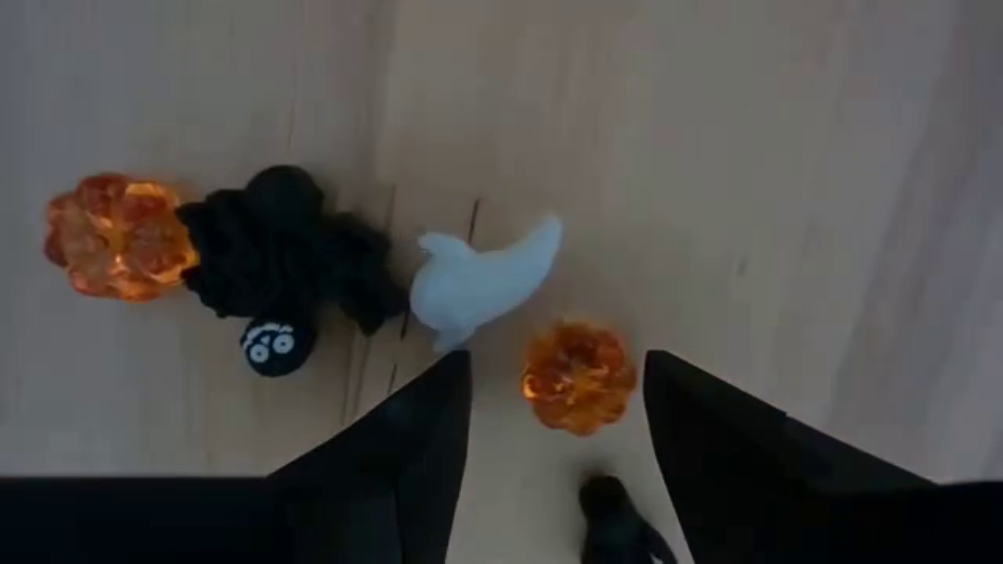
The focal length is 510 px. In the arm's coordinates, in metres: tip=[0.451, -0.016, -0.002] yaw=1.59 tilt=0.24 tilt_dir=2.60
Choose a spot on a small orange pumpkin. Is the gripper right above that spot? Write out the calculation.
Small orange pumpkin: at (579, 376)
Where the gripper would land: (553, 370)
Error right in the image ≈ 0.003 m
Error up in the image ≈ 0.001 m
Image right, in the arm's axes = (cos(yaw), sin(yaw)) = (cos(1.59), sin(1.59)) = (-0.019, 1.000)
Image up, in the arm's axes = (-sin(yaw), cos(yaw)) = (-1.000, -0.019)
Move = error right · image right + error up · image up = 0.003 · (-0.019, 1.000) + 0.001 · (-1.000, -0.019) = (-0.001, 0.003) m
Target = tip + move = (0.451, -0.016) + (-0.001, 0.003) = (0.450, -0.013) m
Length of the move = √((-0.001)² + 0.003²) = 0.003 m
Lined up (within 0.02 m)? 0.003 < 0.02, so yes
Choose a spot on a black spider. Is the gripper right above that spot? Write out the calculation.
Black spider: at (284, 259)
Where the gripper would land: (553, 370)
Error right in the image ≈ -0.052 m
Error up in the image ≈ 0.026 m
Image right, in the arm's axes = (cos(yaw), sin(yaw)) = (cos(1.59), sin(1.59)) = (-0.019, 1.000)
Image up, in the arm's axes = (-sin(yaw), cos(yaw)) = (-1.000, -0.019)
Move = error right · image right + error up · image up = -0.052 · (-0.019, 1.000) + 0.026 · (-1.000, -0.019) = (-0.025, -0.052) m
Target = tip + move = (0.451, -0.016) + (-0.025, -0.052) = (0.426, -0.068) m
Length of the move = √((-0.025)² + (-0.052)²) = 0.058 m
Lined up (within 0.02 m)? 0.058 ≥ 0.02, so no
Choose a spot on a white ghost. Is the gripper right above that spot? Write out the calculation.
White ghost: at (478, 282)
Where the gripper would land: (553, 370)
Error right in the image ≈ -0.017 m
Error up in the image ≈ 0.020 m
Image right, in the arm's axes = (cos(yaw), sin(yaw)) = (cos(1.59), sin(1.59)) = (-0.019, 1.000)
Image up, in the arm's axes = (-sin(yaw), cos(yaw)) = (-1.000, -0.019)
Move = error right · image right + error up · image up = -0.017 · (-0.019, 1.000) + 0.020 · (-1.000, -0.019) = (-0.020, -0.017) m
Target = tip + move = (0.451, -0.016) + (-0.020, -0.017) = (0.431, -0.033) m
Length of the move = √((-0.020)² + (-0.017)²) = 0.026 m
Lined up (within 0.02 m)? 0.026 ≥ 0.02, so no
